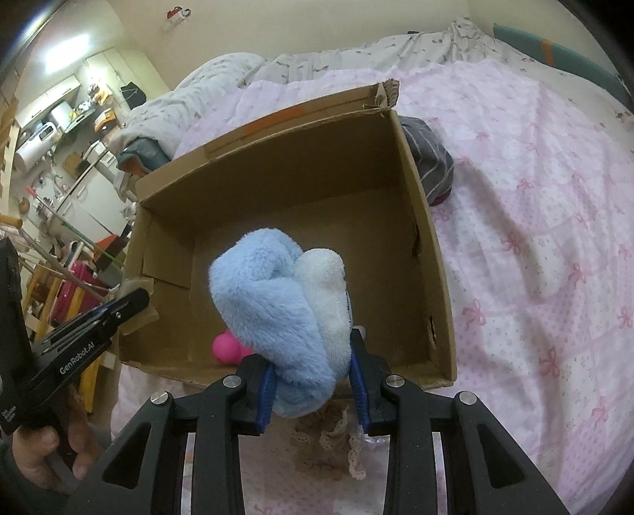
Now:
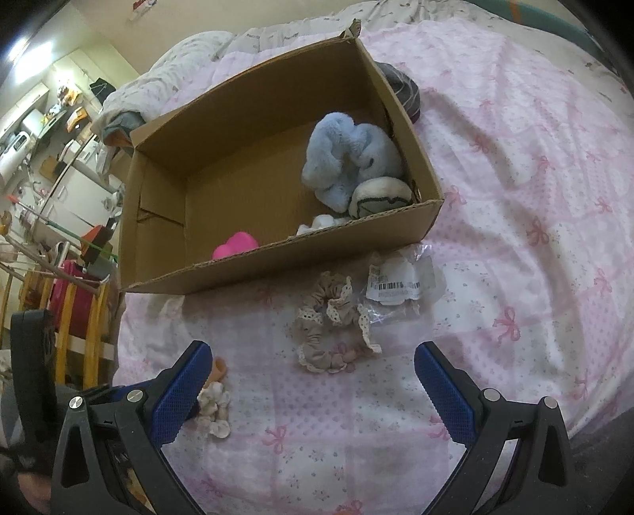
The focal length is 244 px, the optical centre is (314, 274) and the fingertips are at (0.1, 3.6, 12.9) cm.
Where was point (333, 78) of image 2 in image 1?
[361, 154]
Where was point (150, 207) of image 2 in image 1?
[153, 271]
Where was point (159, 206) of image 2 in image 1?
[163, 269]
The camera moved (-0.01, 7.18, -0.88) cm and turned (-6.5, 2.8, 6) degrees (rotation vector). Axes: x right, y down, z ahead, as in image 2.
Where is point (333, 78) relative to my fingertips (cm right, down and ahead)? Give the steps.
Match in image 1: (361, 154)
Lens distortion: too large to triangulate
Depth ≈ 18.9 cm
Right of the camera ≈ 1.9 cm
Down from the camera ≈ -20.0 cm
Offset = (right, down, depth) - fingertips = (1.9, -20.0, 18.9) - (0.1, 3.6, 12.9) = (1.8, -23.6, 6.0) cm
Would closing now pinch that exact spot? no
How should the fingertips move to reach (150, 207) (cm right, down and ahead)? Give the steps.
Match in image 1: (153, 271)
Lens distortion: too large to triangulate
Depth ≈ 23.9 cm
Right of the camera ≈ -19.9 cm
Down from the camera ≈ -8.2 cm
Offset = (right, down, depth) - fingertips = (-19.9, -8.2, 23.9) - (0.1, 3.6, 12.9) = (-20.0, -11.8, 11.0) cm
Would closing now pinch that exact spot? no
